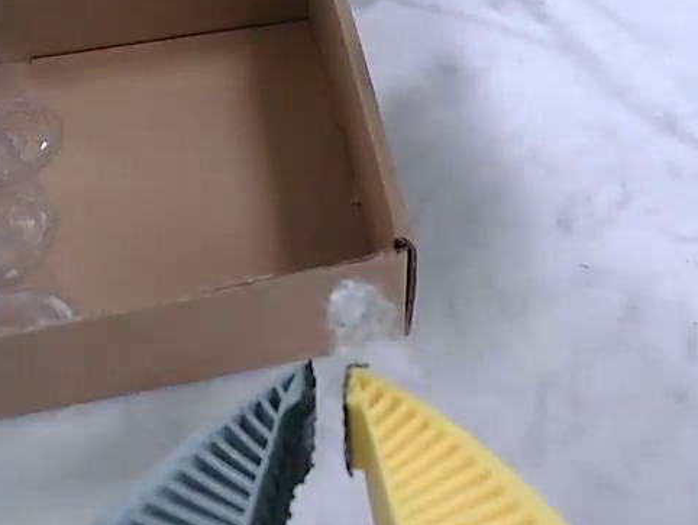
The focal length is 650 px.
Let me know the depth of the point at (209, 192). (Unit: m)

0.249

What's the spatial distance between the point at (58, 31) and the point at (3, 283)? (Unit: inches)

4.5

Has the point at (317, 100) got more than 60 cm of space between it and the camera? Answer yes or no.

no

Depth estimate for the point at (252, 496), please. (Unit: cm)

9.7

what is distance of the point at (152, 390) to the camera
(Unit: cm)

20.9

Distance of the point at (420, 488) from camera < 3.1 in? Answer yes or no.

no

